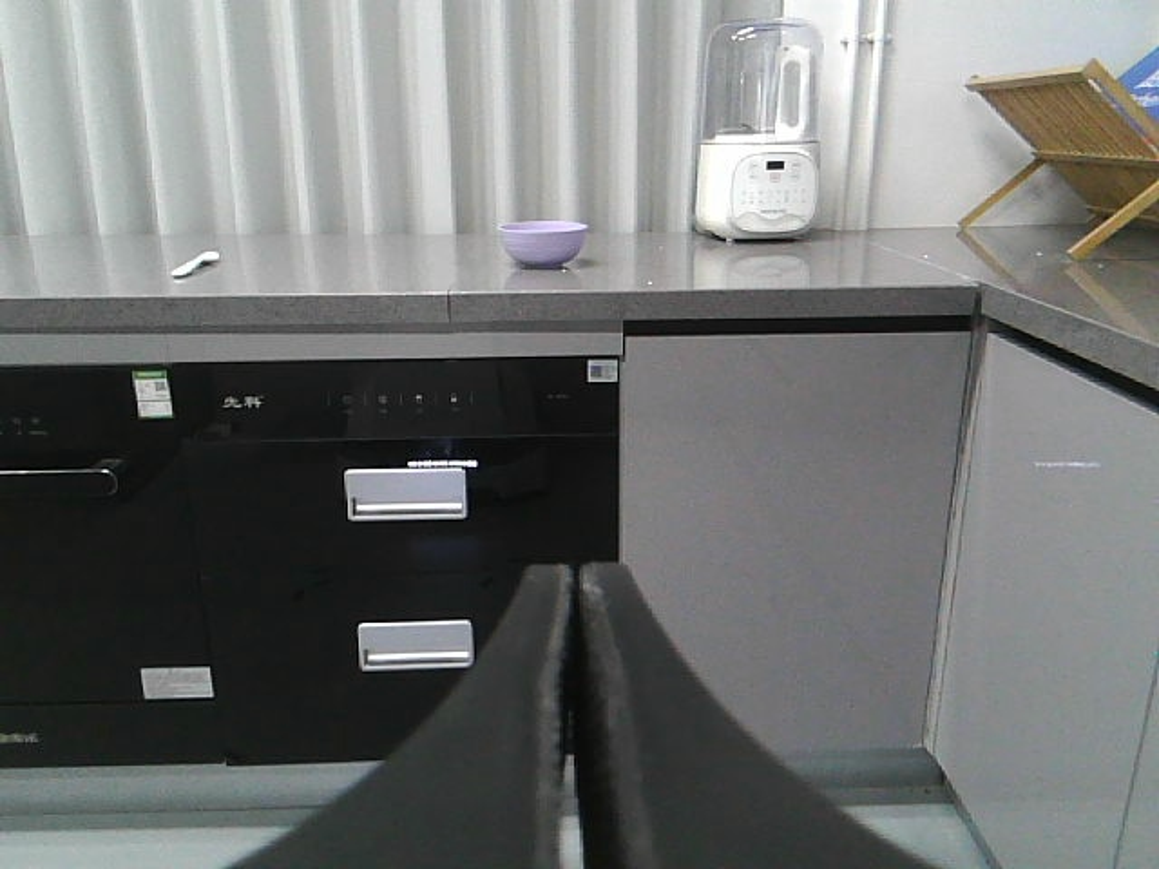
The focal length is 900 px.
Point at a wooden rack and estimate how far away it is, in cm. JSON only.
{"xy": [1069, 131], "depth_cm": 144.7}
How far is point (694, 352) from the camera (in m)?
1.17
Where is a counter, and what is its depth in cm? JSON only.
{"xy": [725, 299], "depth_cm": 114.4}
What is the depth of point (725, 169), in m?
1.53
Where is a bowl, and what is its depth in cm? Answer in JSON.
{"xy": [544, 243], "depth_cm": 127.3}
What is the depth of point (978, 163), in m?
1.72
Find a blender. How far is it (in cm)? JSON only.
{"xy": [761, 131], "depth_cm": 156.3}
